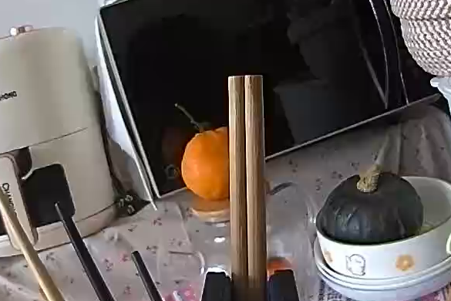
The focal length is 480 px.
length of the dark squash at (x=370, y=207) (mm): 101
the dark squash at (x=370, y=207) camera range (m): 0.42
